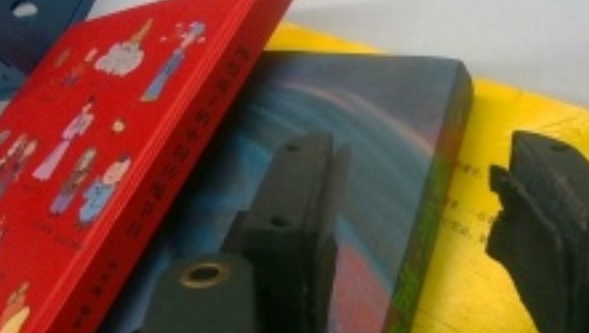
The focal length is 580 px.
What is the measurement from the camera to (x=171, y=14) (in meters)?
0.218

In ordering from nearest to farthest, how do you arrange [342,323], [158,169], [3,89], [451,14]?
1. [342,323]
2. [158,169]
3. [451,14]
4. [3,89]

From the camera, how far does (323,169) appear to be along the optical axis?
8.8 centimetres

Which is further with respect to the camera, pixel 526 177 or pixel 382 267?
pixel 382 267

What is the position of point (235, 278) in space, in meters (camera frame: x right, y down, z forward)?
(-0.006, 0.013, 0.069)

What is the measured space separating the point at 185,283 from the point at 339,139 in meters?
0.099

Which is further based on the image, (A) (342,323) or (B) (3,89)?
(B) (3,89)

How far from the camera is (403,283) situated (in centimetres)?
13.9

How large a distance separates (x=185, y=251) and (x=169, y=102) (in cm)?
4.3

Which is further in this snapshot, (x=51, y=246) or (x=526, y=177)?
(x=51, y=246)

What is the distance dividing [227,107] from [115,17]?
119mm

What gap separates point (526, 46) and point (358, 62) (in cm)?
6.3

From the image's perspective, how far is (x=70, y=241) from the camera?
0.166 m

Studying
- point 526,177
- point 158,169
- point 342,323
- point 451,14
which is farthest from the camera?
point 451,14

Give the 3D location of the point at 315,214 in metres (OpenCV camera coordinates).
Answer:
(0.003, 0.006, 0.076)

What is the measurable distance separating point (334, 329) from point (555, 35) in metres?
0.124

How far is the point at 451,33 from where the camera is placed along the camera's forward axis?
0.680 ft

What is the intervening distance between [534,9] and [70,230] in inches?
6.50

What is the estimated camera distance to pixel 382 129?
158 mm

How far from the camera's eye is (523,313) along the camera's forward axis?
0.135m

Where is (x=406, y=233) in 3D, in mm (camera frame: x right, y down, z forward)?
(28, 16, 141)

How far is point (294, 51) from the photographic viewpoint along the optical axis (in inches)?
7.38

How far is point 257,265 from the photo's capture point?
73 millimetres
